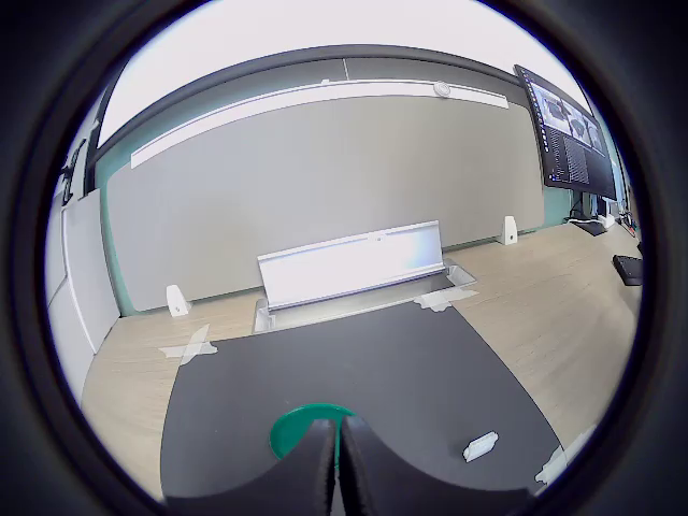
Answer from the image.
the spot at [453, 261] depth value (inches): 20.8
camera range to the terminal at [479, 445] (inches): 6.4
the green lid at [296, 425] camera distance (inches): 9.6
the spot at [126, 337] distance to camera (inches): 16.5
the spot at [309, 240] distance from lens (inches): 19.6
